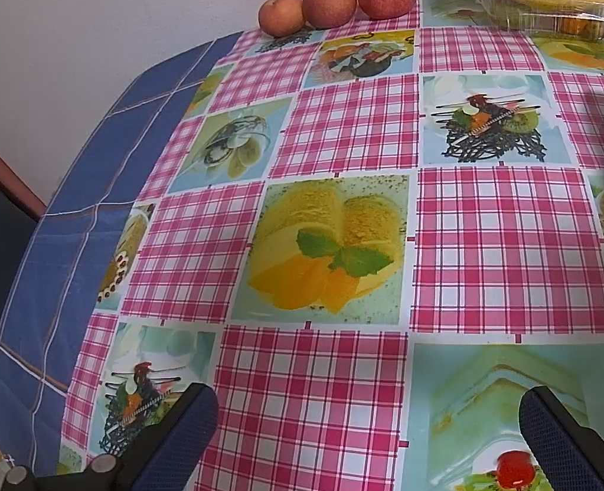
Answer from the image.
The point at (480, 31) has a depth from the camera of 32.7 centimetres.
Taking depth into account, the point at (313, 341) and the point at (87, 336) are 23.1 centimetres apart.
The range from the camera to the point at (389, 470) is 15.1 centimetres.
The point at (340, 199) lies at roughly 25.7 centimetres from the camera.
Of the point at (313, 341) and the point at (91, 315), the more distant from the viewpoint is the point at (91, 315).
In camera coordinates, the point at (87, 336) has a depth of 29.3 centimetres.
